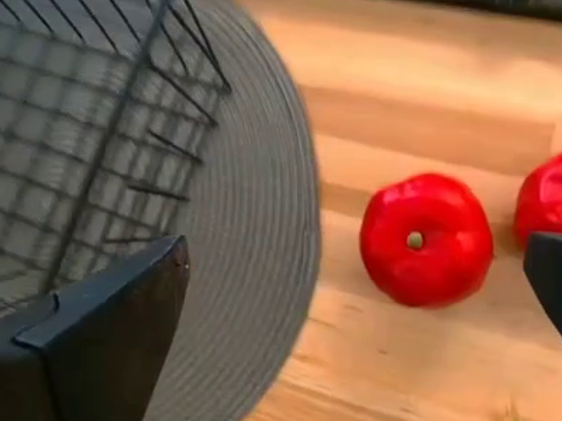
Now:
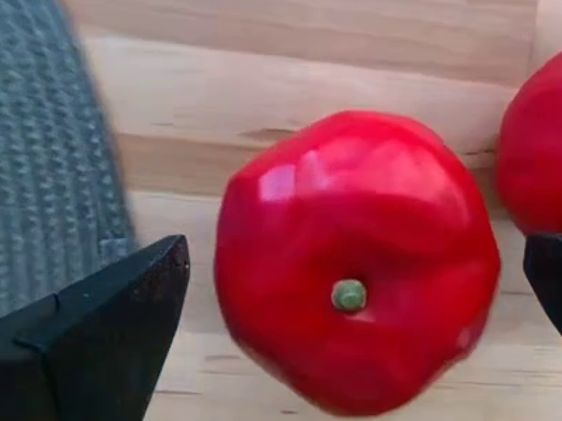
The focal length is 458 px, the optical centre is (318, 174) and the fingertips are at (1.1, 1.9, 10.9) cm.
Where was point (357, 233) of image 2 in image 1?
[422, 213]
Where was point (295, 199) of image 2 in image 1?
[397, 199]
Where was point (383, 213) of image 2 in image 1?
[434, 205]
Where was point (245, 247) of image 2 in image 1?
[373, 221]
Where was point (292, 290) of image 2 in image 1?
[393, 235]
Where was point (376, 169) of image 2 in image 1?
[434, 188]
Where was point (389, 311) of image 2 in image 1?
[433, 249]
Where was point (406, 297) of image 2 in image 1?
[441, 243]
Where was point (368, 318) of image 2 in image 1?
[423, 252]
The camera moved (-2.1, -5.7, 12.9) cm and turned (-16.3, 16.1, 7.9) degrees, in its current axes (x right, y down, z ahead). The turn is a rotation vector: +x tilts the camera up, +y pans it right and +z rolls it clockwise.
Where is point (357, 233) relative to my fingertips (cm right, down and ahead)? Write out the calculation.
Same point in image 1: (422, 213)
Lens distortion: small
Without the rotation = (422, 213) rotated by (16.3, -16.1, -7.9) degrees = (287, 76)
Disparity in y = 76 - 233 = -157 px
Pixels from centre = 76 - 174 = -98 px
Depth = (focal length · move down - pixels from centre · move ahead) / disparity = (458 · (-5.7) - (-98) · 12.9) / (-157) = (-2610.6 - (-1264.2)) / (-157) = -1346.4 / (-157) = 8.6 cm
Right of the camera = (x - centre x) · depth / focal length = (357 - 318) · 8.6 / 458 = 0.7 cm
Down from the camera = (y - centre y) · depth / focal length = (233 - 174) · 8.6 / 458 = 1.1 cm
Offset = (right, down, depth) - fingertips = (0.7, 1.1, 8.6) - (1.1, 1.9, 10.9) = (-0.4, -0.8, -2.3) cm
If I closed now, would that point be between the fingertips? maybe
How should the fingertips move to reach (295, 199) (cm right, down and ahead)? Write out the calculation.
Same point in image 1: (397, 199)
Lens distortion: small
Without the rotation = (397, 199) rotated by (16.3, -16.1, -7.9) degrees = (261, 64)
Disparity in y = 64 - 199 = -135 px
Pixels from centre = 64 - 174 = -110 px
Depth = (focal length · move down - pixels from centre · move ahead) / disparity = (458 · (-5.7) - (-110) · 12.9) / (-135) = (-2610.6 - (-1419)) / (-135) = -1191.6 / (-135) = 8.8 cm
Right of the camera = (x - centre x) · depth / focal length = (295 - 318) · 8.8 / 458 = -0.4 cm
Down from the camera = (y - centre y) · depth / focal length = (199 - 174) · 8.8 / 458 = 0.5 cm
Offset = (right, down, depth) - fingertips = (-0.4, 0.5, 8.8) - (1.1, 1.9, 10.9) = (-1.5, -1.4, -2.1) cm
If I closed now, would that point be between the fingertips? no
